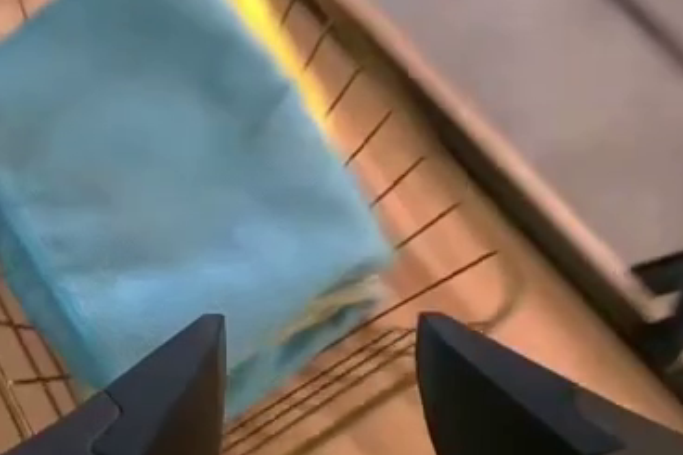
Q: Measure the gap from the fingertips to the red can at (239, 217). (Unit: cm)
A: I can't spot any red can.
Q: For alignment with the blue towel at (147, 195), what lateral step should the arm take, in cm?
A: About 6.5 centimeters left.
